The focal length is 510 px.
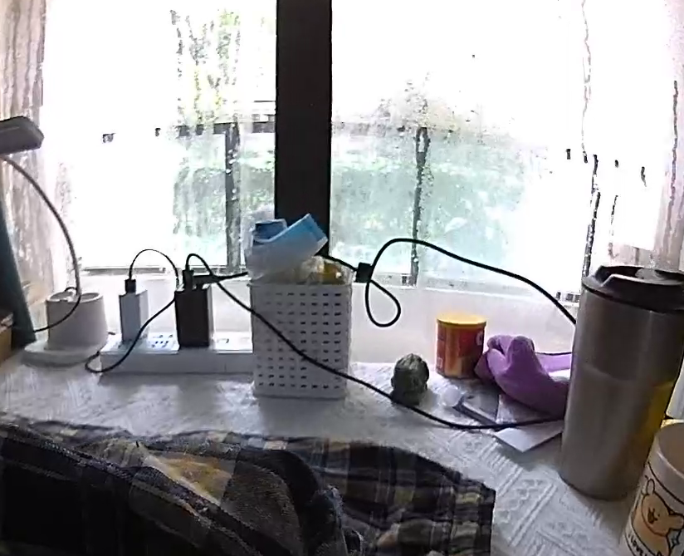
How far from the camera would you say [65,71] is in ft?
1.997

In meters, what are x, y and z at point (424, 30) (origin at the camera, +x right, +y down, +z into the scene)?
(0.103, -0.302, 0.564)

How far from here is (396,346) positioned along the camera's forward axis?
2.128ft

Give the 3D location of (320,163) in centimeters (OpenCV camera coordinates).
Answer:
(-2.2, -13.4, 59.0)

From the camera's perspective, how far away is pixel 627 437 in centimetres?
31.4

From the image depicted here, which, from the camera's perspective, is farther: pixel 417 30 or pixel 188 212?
pixel 188 212

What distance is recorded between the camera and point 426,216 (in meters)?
0.615

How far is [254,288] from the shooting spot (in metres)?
0.480

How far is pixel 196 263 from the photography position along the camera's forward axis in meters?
0.669

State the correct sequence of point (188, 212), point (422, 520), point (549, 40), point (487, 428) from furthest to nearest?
point (188, 212), point (549, 40), point (487, 428), point (422, 520)

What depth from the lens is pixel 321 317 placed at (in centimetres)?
47.9

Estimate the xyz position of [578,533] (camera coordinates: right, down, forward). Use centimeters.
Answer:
(16.6, 16.2, 29.1)

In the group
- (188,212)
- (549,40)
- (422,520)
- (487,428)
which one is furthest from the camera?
(188,212)

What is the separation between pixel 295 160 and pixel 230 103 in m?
0.128

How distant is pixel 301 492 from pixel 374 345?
0.539 meters

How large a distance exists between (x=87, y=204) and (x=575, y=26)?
2.246 feet

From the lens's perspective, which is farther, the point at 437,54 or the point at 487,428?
the point at 437,54

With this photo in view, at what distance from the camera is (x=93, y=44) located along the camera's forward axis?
60.2 centimetres

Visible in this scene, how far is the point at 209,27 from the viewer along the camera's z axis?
603 mm

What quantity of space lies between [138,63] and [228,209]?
0.241 metres

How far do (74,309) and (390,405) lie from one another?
0.402 metres

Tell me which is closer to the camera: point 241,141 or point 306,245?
point 306,245

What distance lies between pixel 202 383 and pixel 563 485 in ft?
1.214
